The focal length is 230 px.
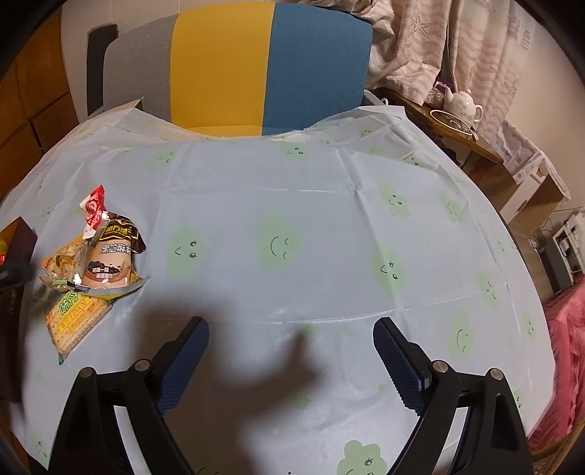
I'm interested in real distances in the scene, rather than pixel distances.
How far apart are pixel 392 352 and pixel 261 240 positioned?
0.573 feet

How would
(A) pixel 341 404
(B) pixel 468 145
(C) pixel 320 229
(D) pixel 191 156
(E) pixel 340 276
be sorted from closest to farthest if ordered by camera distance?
(A) pixel 341 404 → (E) pixel 340 276 → (C) pixel 320 229 → (D) pixel 191 156 → (B) pixel 468 145

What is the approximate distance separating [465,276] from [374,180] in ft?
0.65

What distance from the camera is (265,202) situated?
263mm

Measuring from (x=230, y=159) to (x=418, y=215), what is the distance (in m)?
0.29

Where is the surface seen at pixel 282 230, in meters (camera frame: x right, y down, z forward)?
(-0.009, -0.027, 0.243)

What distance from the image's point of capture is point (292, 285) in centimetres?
20.8

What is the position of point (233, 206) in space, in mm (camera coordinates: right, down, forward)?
(-67, -57, 254)

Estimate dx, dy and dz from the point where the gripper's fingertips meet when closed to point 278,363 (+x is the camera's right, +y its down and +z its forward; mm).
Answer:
(-10, 51, 39)

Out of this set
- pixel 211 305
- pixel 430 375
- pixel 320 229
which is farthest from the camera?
pixel 320 229

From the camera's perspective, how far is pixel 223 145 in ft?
1.07

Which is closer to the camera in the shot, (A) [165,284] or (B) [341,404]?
(B) [341,404]

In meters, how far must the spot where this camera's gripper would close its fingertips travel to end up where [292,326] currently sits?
0.06

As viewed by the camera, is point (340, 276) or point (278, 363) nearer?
point (278, 363)

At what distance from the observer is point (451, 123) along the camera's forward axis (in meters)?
0.61

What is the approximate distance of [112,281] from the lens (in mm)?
152

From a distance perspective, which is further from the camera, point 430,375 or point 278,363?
point 278,363

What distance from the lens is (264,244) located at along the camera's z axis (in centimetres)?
23.0

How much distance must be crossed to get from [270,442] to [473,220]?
447 millimetres

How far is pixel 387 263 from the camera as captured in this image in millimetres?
233

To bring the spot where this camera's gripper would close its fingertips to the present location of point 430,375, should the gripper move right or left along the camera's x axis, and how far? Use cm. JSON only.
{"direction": "right", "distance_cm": 5.1}

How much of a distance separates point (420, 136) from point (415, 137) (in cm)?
4.1

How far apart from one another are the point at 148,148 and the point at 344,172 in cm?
34.7

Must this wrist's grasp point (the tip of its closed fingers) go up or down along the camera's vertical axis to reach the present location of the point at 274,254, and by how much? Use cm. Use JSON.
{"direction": "up", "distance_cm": 3.7}

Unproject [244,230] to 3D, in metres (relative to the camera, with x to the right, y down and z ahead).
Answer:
(-0.049, -0.027, 0.237)

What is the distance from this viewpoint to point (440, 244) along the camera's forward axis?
10.30 inches

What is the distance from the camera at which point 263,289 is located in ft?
0.67
